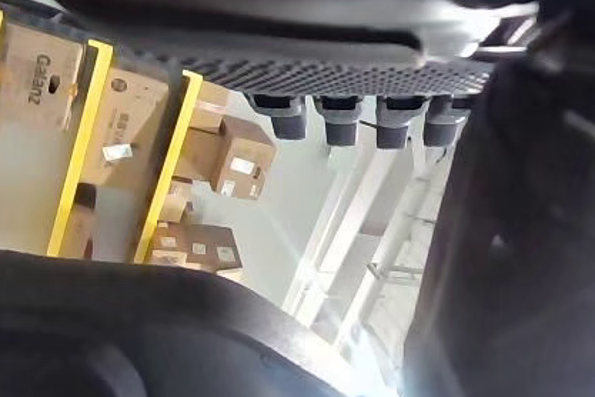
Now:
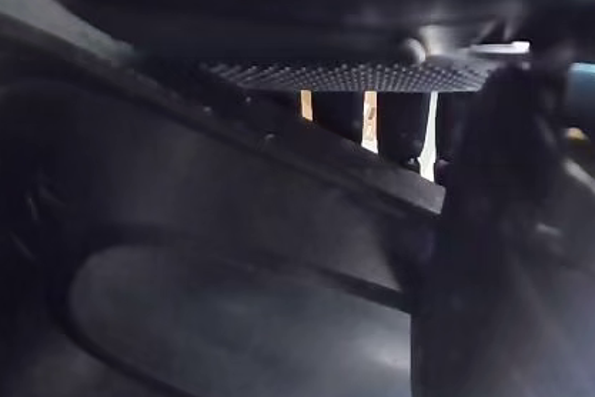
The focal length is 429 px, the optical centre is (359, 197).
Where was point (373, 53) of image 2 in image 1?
on the gripper
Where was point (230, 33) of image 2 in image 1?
on the gripper
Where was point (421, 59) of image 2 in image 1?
on the gripper
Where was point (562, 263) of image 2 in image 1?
on the gripper
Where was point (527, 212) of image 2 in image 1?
on the gripper
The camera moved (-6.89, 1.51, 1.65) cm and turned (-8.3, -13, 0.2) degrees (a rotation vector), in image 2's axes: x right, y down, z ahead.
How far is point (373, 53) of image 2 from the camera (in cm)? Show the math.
Match in image 1: it moves with the camera, so can't triangulate
Depth ≈ 6.2 cm
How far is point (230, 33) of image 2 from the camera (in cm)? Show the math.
Match in image 1: it moves with the camera, so can't triangulate
Depth ≈ 5.9 cm
